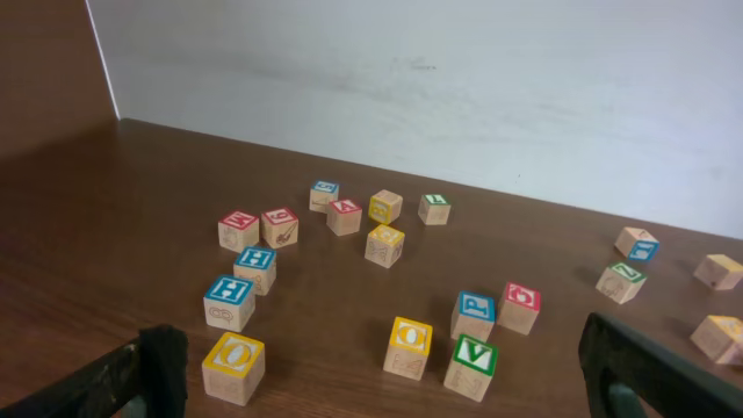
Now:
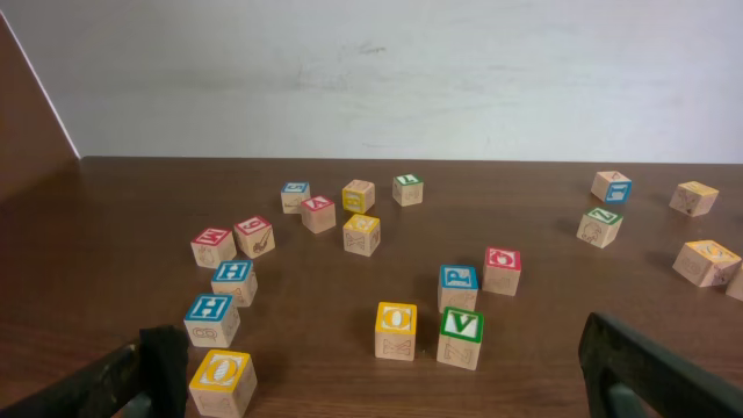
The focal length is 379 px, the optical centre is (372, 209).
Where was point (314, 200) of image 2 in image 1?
[342, 202]
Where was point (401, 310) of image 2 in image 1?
[416, 328]
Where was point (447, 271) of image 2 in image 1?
[466, 298]
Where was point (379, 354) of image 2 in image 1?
[387, 368]
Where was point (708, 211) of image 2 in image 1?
[733, 288]
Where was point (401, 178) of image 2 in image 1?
[429, 196]
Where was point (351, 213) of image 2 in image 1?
[375, 222]
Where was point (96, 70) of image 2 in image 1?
[154, 38]
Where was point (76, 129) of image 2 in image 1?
[122, 90]
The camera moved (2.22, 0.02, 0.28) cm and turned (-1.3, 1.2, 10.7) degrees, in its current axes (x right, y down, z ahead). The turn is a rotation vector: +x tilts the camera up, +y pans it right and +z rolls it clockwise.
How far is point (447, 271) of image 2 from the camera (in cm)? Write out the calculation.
Same point in image 1: (466, 298)
Lens distortion: small
With the camera's turn undone = (466, 298) rotated by (1.3, -1.2, -10.7) degrees = (471, 271)
Disparity in x = 471 − 447 = 24 px
Pixels from centre = 471 − 372 = 99 px
Depth = (focal length × move right − pixels from centre × move ahead) / disparity = (379 × 2.22 − 99 × 0.28) / 24 = (841.38 − 27.72) / 24 = 813.66 / 24 = 33.9 cm
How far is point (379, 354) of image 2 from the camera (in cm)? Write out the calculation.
Same point in image 1: (387, 368)
Lens distortion: small
With the camera's turn undone = (387, 368) rotated by (1.3, -1.2, -10.7) degrees = (407, 353)
Disparity in x = 407 − 379 = 28 px
Pixels from centre = 407 − 372 = 35 px
Depth = (focal length × move right − pixels from centre × move ahead) / disparity = (379 × 2.22 − 35 × 0.28) / 28 = (841.38 − 9.8) / 28 = 831.58 / 28 = 29.7 cm
